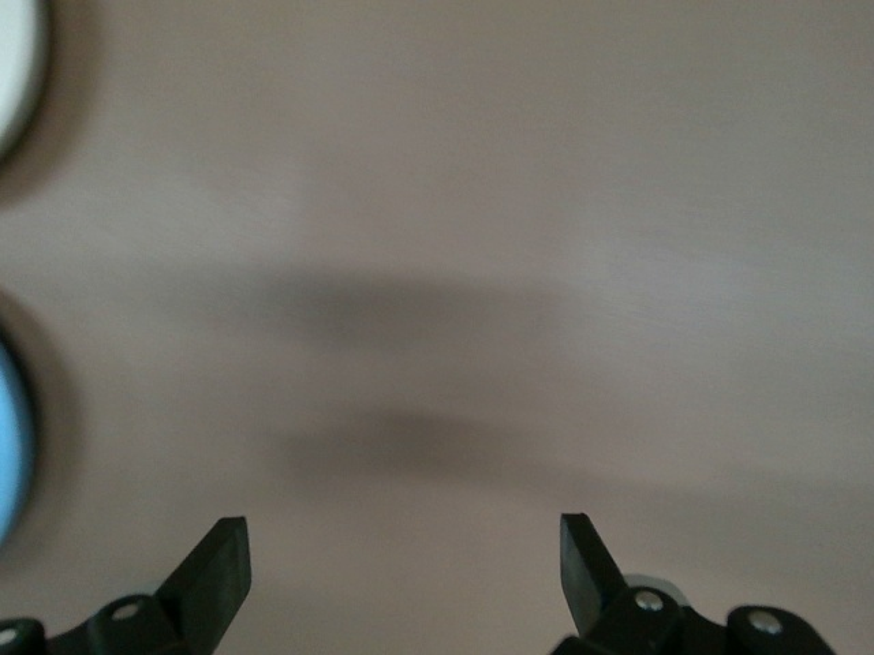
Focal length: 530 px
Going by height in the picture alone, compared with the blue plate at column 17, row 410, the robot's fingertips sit lower.
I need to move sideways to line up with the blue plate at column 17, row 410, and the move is 230 mm to the left.
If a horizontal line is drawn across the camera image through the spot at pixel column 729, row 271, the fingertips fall below it.
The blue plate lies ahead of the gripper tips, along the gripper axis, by 139 mm.
